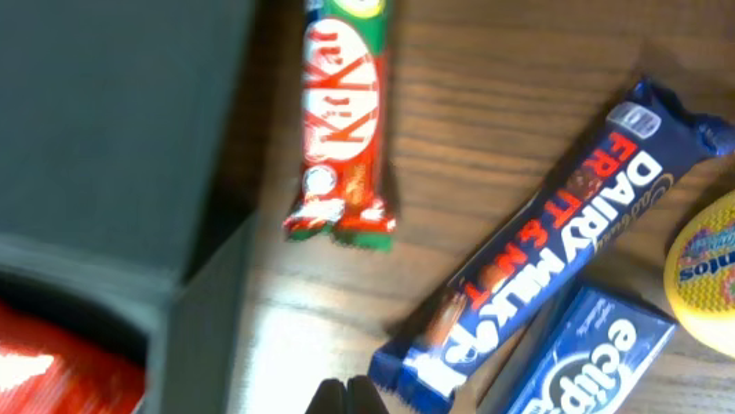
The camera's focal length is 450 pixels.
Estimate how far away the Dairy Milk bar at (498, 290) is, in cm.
15.4
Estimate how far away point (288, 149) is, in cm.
16.5
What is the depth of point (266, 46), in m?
0.153
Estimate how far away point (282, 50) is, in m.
0.153
